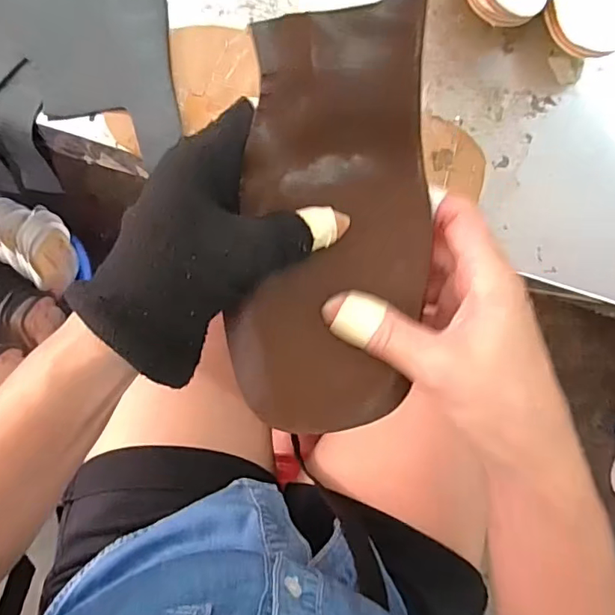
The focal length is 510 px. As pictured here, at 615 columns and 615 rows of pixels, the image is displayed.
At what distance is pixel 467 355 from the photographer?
21.9 centimetres

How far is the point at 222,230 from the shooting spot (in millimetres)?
203

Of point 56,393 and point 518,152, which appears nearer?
point 56,393

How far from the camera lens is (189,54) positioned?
0.336m

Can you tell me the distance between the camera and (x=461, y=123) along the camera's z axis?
34.5 cm

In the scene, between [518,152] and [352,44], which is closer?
[352,44]

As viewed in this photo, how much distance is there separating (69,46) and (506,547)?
1.297 feet

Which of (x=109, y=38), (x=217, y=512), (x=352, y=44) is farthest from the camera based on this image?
(x=217, y=512)

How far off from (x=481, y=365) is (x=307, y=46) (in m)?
0.150

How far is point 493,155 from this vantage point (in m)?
0.345

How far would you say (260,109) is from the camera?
0.700ft

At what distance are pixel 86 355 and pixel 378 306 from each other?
126mm

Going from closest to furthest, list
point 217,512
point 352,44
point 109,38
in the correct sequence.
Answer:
1. point 352,44
2. point 109,38
3. point 217,512

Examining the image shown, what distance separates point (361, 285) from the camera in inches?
9.64

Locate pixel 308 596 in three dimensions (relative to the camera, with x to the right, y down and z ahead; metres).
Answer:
(-0.001, 0.154, 0.284)

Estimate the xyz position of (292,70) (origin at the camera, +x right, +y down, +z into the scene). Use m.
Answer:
(-0.007, -0.100, 0.208)

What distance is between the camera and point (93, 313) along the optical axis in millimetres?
195

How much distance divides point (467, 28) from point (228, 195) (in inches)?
9.76

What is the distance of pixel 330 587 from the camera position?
0.307m

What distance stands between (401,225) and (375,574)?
0.260 metres

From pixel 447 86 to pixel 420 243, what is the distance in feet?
0.540

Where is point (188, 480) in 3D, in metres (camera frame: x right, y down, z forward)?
(-0.098, 0.138, 0.416)
